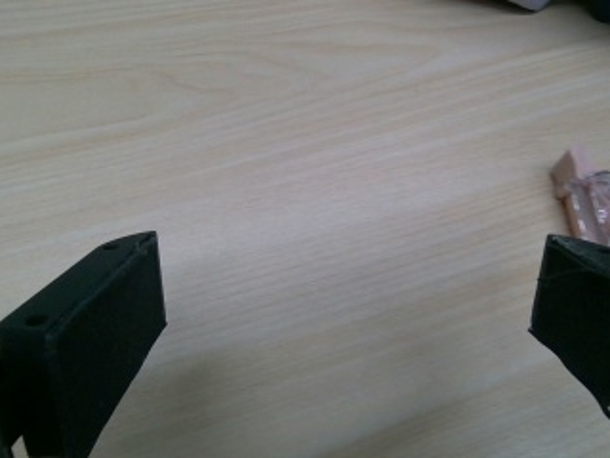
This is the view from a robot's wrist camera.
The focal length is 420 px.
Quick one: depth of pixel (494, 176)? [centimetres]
14.9
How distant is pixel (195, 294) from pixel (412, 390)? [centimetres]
6.6
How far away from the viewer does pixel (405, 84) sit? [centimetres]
17.1
